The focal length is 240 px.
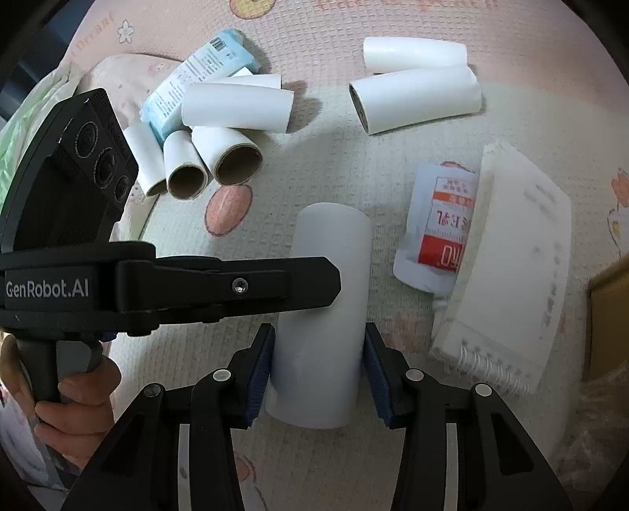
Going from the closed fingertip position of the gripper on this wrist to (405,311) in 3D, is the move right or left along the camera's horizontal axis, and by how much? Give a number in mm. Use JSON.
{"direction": "right", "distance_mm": 51}

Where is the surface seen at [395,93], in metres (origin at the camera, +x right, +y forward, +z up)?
(0.060, 0.140, 0.130)

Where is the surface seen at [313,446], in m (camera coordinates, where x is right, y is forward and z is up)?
(-0.002, 0.122, -0.114)

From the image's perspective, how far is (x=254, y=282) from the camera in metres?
0.08

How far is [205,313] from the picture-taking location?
0.08 metres

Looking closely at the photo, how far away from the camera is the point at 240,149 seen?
205mm

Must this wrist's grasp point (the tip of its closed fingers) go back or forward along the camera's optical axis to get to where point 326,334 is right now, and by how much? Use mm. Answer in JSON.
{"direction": "back", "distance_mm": 29}

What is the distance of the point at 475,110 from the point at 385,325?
19.9cm

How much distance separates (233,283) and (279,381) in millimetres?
53

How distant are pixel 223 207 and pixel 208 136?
0.247ft

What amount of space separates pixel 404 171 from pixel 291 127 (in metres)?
0.12

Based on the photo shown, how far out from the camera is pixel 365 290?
114mm

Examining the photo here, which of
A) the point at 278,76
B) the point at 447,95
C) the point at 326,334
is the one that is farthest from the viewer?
the point at 278,76

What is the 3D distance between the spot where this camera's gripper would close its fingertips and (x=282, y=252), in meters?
0.07

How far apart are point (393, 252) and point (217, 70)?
29.2 centimetres

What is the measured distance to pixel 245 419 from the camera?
0.06 m

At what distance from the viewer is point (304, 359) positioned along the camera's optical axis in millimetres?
98

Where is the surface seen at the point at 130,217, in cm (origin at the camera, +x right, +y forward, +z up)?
(-24.3, 24.1, 6.4)

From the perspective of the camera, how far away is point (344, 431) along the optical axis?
0.12m

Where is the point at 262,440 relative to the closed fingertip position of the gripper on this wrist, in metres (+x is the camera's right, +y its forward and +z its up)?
(-0.038, 0.003, -0.084)

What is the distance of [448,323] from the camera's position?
0.323ft

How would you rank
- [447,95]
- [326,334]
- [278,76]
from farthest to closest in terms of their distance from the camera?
[278,76] → [447,95] → [326,334]

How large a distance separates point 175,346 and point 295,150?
204 mm

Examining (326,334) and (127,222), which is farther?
(127,222)

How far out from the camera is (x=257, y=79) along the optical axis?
0.631 feet

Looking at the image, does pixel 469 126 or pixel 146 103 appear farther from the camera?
pixel 146 103

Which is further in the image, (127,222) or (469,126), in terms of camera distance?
(127,222)
